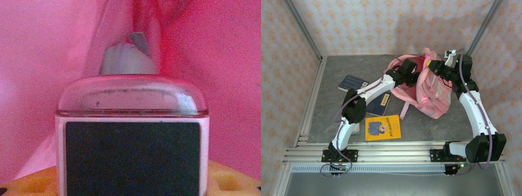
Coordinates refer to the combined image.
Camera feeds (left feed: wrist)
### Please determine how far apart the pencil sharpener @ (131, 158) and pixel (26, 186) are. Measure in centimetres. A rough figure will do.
4

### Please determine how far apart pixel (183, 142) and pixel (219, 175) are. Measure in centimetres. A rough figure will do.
3

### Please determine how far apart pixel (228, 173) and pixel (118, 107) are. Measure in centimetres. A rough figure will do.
5

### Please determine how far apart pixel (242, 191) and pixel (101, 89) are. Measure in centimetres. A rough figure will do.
6

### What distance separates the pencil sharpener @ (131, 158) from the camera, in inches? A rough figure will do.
2

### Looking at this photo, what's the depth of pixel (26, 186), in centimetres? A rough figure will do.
7

